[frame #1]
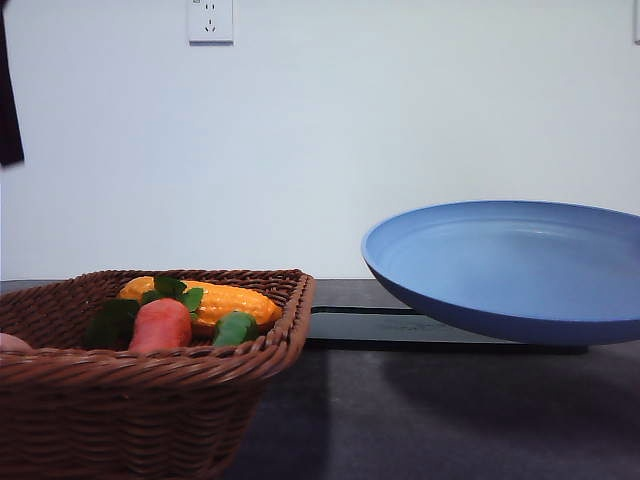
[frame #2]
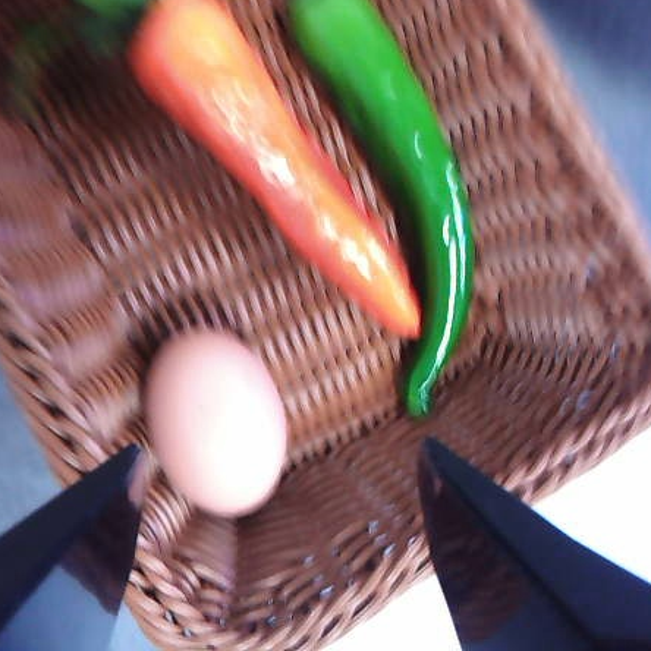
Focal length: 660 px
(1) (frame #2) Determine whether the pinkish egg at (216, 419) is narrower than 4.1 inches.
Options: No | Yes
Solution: Yes
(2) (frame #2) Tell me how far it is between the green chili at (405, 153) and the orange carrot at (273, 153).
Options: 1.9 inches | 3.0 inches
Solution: 1.9 inches
